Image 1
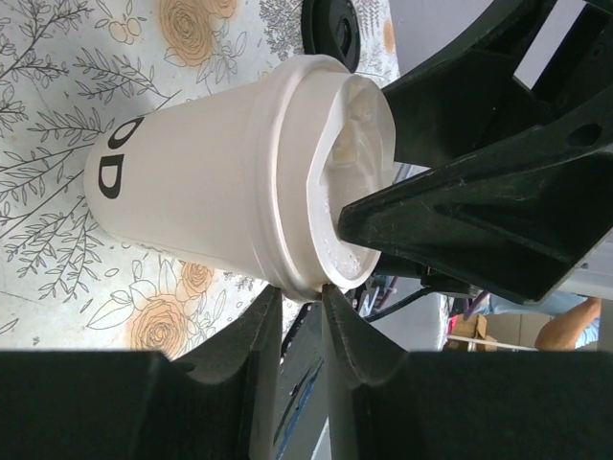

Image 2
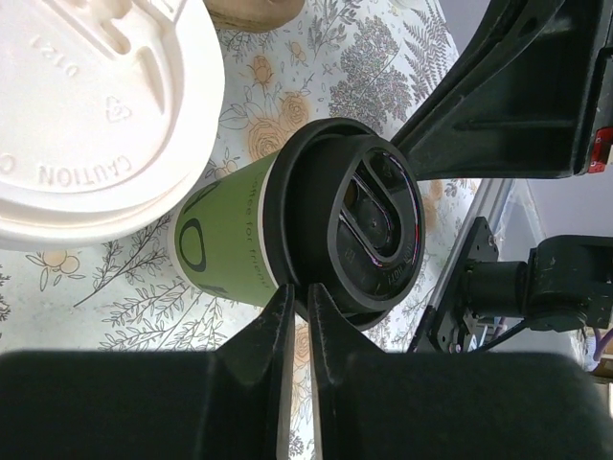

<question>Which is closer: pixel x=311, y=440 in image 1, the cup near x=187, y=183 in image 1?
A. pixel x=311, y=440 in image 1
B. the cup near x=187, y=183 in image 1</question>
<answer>B</answer>
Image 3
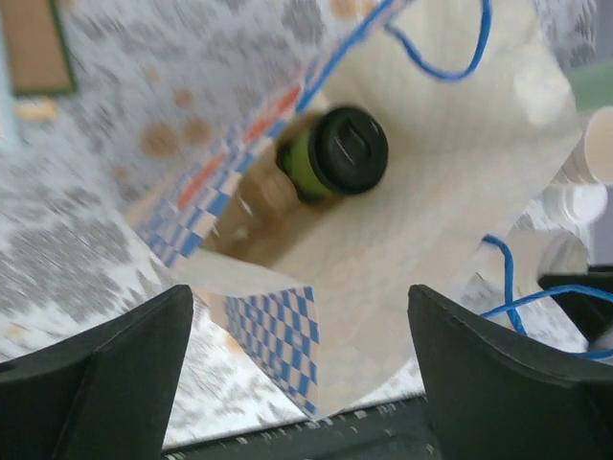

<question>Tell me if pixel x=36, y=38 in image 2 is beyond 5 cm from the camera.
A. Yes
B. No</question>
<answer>A</answer>
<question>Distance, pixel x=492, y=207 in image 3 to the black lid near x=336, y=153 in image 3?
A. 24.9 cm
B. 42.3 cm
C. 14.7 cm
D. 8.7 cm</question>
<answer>C</answer>
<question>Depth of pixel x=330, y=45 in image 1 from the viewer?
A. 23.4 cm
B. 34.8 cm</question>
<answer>B</answer>
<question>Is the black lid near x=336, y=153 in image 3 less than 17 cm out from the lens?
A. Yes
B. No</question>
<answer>B</answer>
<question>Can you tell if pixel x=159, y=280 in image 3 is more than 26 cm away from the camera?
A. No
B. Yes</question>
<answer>B</answer>
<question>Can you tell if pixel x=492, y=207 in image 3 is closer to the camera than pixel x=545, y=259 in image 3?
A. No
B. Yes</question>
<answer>B</answer>
